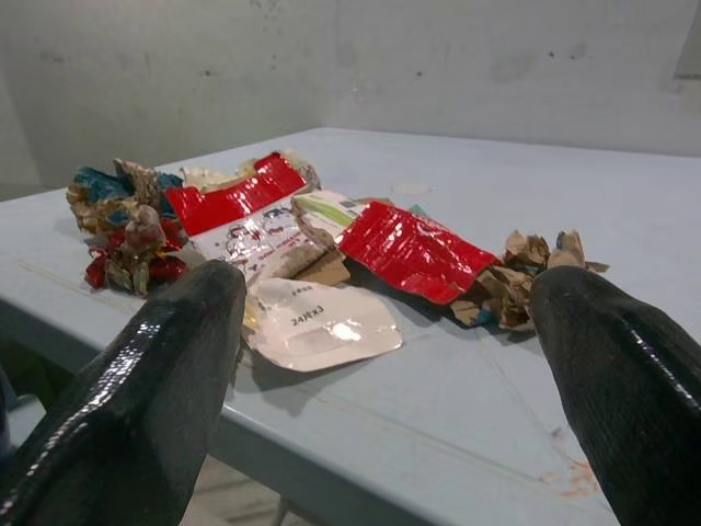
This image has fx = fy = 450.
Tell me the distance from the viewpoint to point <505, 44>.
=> 83.4cm
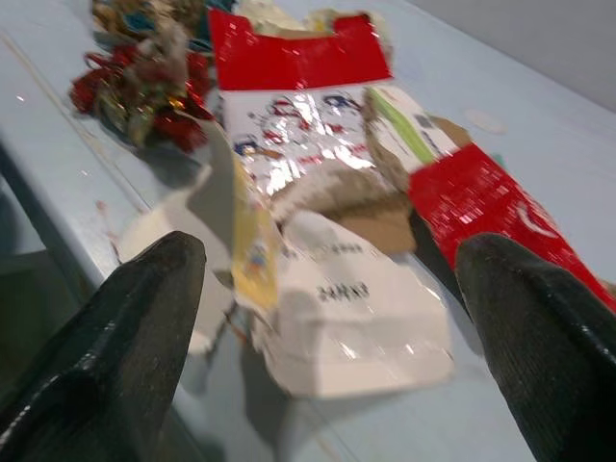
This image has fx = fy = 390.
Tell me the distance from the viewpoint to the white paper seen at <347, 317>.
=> 15.3cm
